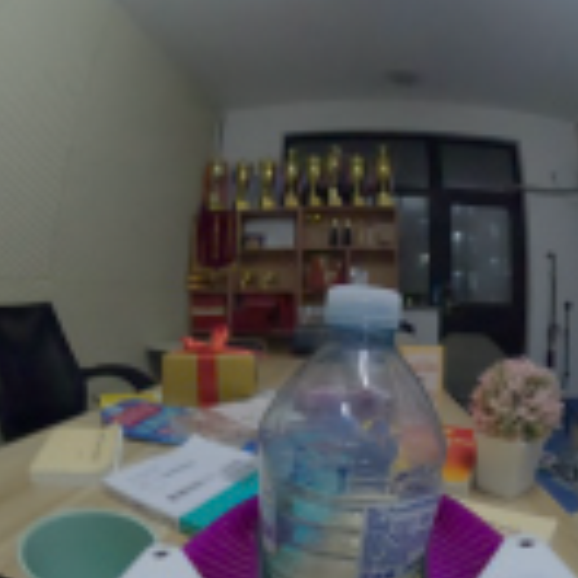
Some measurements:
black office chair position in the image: 37,361
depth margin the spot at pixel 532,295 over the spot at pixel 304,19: 0.77 m
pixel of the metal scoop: not in this picture
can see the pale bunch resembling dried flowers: 1
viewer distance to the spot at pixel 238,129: 3.75 m
